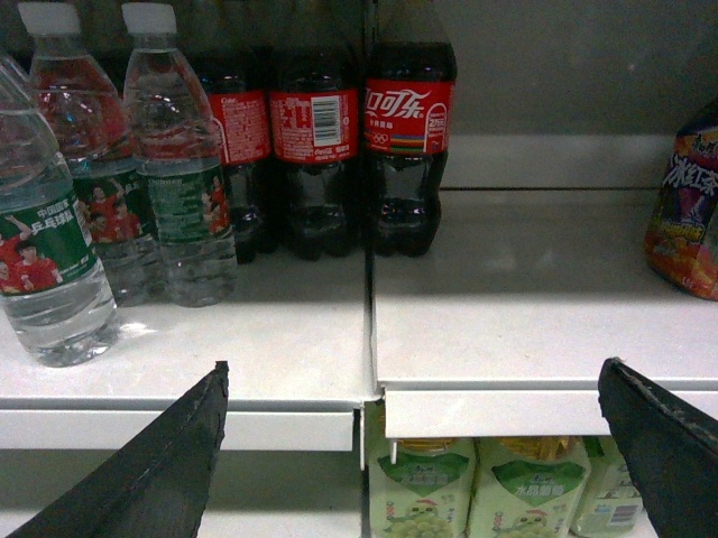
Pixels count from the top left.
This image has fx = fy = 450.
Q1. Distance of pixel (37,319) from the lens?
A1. 11.5 inches

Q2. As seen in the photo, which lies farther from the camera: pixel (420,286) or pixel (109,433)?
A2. Pixel (420,286)

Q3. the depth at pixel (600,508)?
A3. 15.9 inches

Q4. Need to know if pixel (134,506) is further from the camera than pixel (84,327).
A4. No

